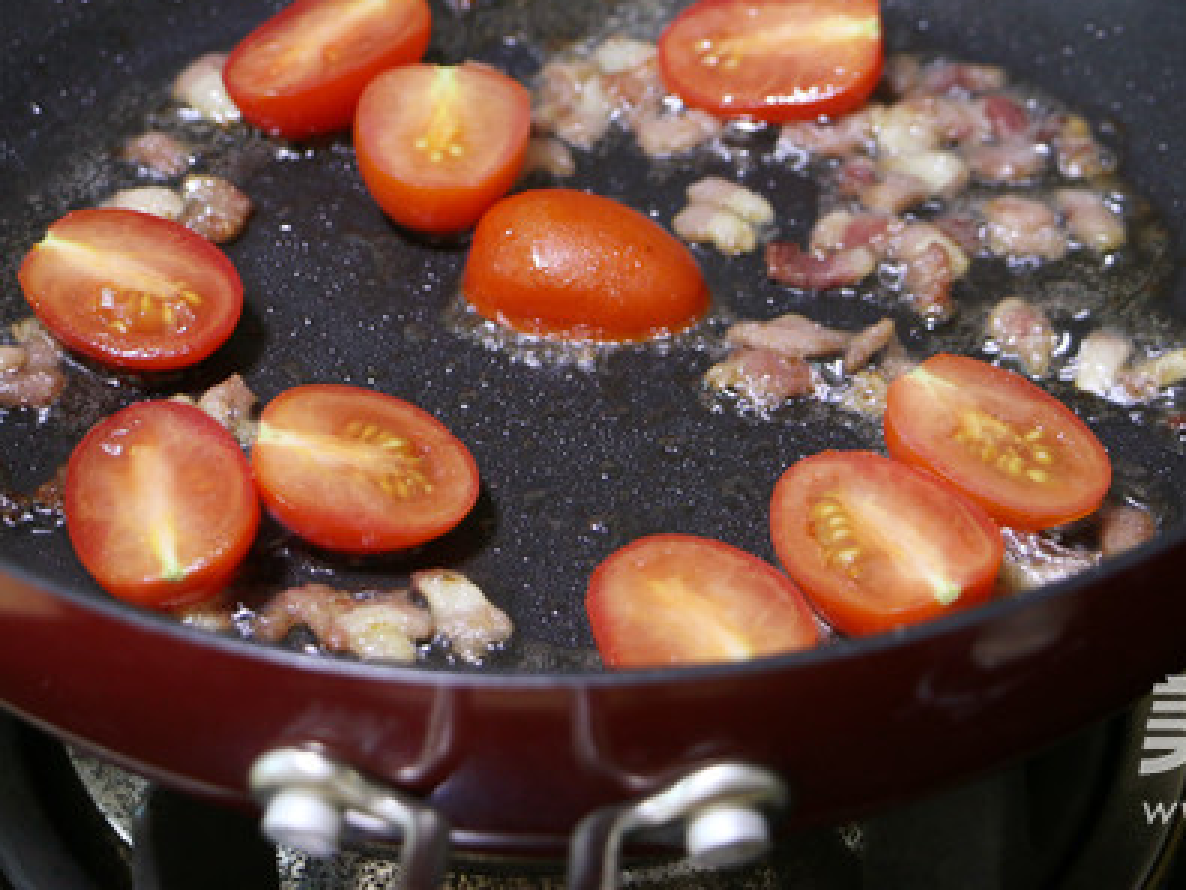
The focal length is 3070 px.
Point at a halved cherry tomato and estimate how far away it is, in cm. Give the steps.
Pixel: (579, 268)
Edge pixels: (468, 250), (705, 292)
Apparent span = sqrt((705 - 468)^2 + (292 - 250)^2) = 241 px
Actual span ≈ 3.9 cm
Depth = focal length * actual span / apparent span = 3070 * 3.9 / 241 = 49.7 cm
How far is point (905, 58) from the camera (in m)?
0.550
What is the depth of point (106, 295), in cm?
48.6
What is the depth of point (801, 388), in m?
0.486
